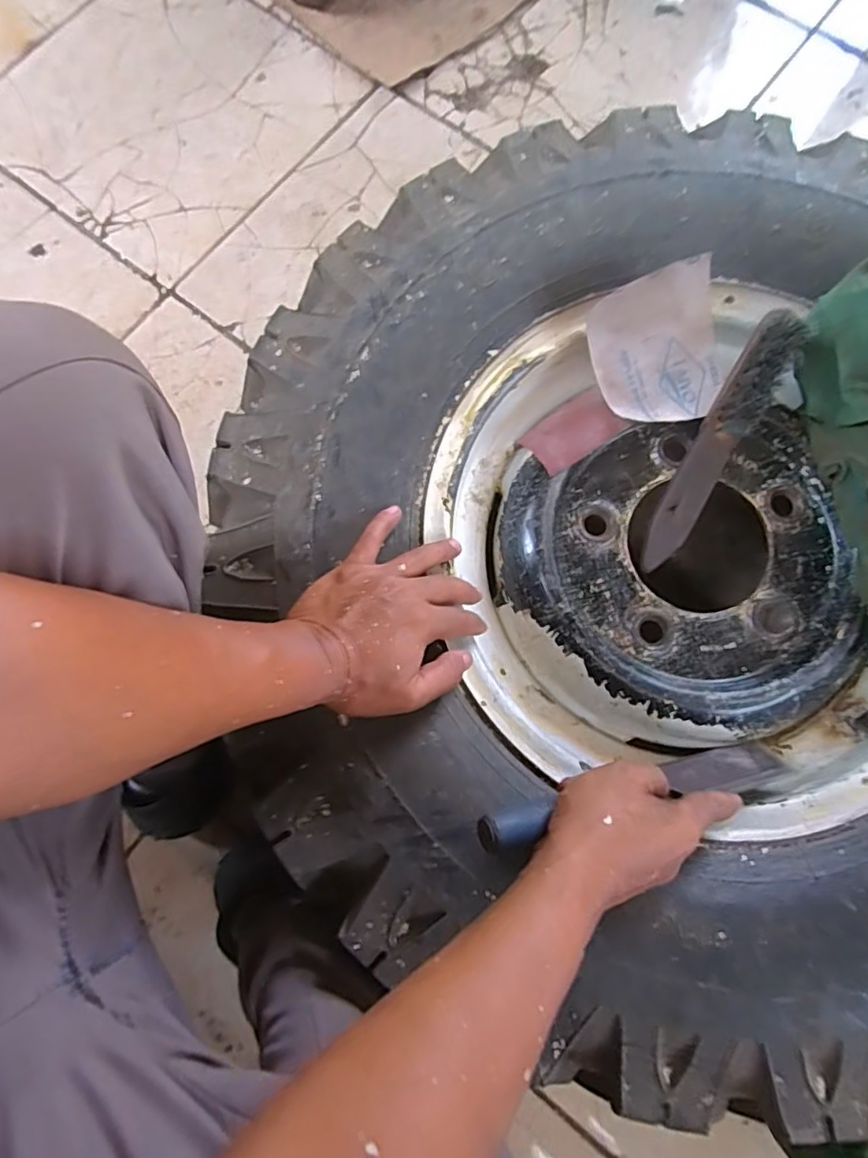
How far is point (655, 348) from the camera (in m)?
0.47
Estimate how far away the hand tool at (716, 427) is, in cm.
47.4
